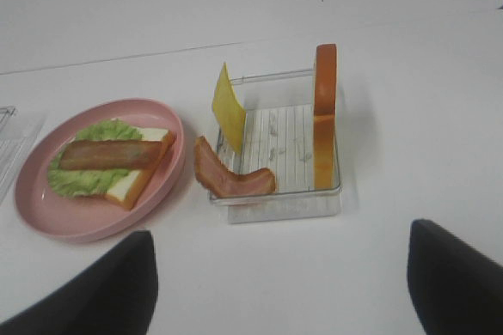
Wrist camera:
the plate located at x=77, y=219 left or right of hand	Left
the plate camera distance	49.0 centimeters
